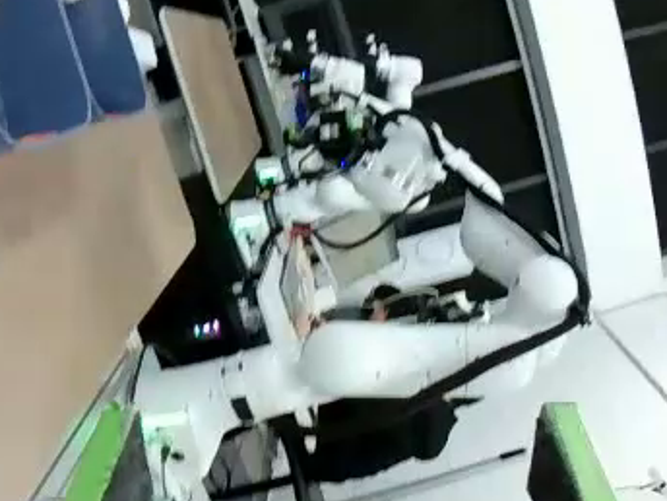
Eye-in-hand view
point column 218, row 235 depth (from camera): 205 cm.
greater camera distance (point column 26, row 317, point column 545, row 202): Point column 545, row 202.
depth reading for point column 63, row 166: 72 cm.
